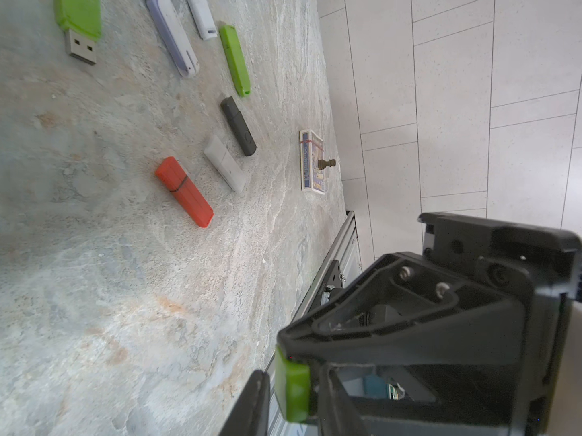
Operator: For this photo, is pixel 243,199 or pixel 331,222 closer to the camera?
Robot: pixel 243,199
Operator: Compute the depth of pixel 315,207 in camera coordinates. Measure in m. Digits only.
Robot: 0.45
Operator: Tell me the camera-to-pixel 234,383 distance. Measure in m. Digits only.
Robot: 0.24
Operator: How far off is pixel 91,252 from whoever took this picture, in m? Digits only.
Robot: 0.14
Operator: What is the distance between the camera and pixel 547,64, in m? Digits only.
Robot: 0.47
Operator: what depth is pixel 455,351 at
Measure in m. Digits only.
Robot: 0.10
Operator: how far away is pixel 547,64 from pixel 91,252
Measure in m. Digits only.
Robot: 0.70
